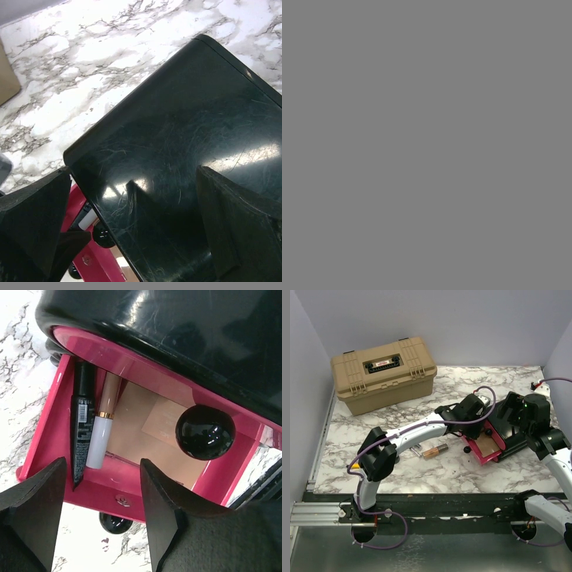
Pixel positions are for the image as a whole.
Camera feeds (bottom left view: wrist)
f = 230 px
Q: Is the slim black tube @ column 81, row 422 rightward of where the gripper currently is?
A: no
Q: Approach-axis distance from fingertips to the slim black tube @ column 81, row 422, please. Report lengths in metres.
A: about 0.036 m
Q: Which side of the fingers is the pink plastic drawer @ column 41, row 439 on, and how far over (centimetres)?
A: left: 4.5 cm
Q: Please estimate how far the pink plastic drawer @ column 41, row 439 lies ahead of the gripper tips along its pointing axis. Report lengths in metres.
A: about 0.021 m
